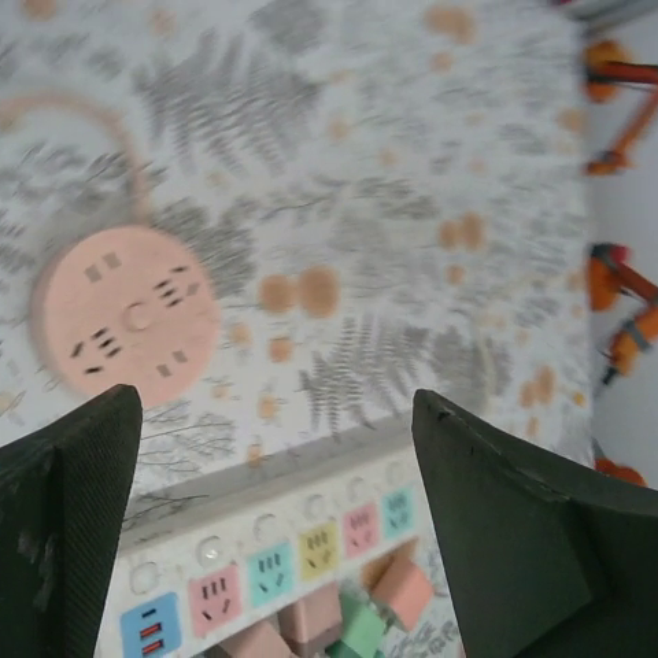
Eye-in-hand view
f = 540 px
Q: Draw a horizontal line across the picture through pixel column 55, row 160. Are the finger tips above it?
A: no
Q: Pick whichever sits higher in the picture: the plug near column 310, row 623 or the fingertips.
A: the fingertips
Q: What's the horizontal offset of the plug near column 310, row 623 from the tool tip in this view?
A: right: 2.7 cm
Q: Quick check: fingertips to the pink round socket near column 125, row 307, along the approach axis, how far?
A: about 11.4 cm
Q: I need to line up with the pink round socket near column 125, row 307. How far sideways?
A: left: 8.1 cm
